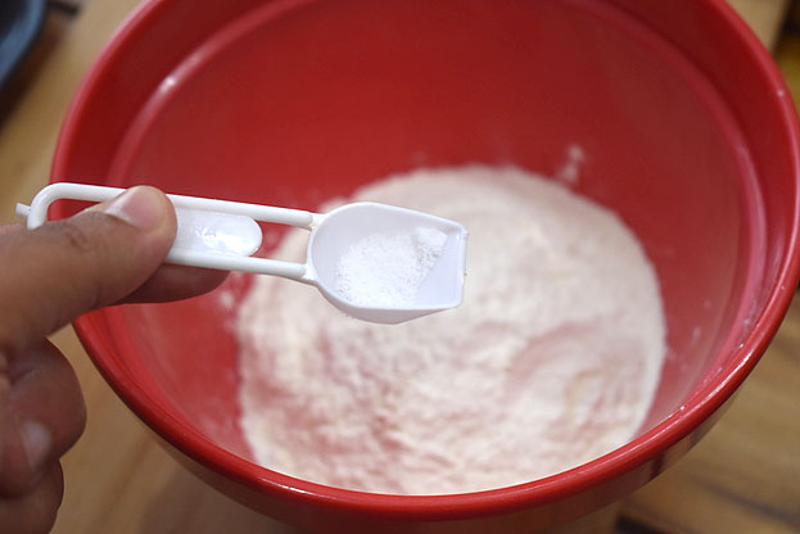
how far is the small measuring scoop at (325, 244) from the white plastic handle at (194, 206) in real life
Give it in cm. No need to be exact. approximately 4 cm
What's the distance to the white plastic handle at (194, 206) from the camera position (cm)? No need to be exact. approximately 28 cm
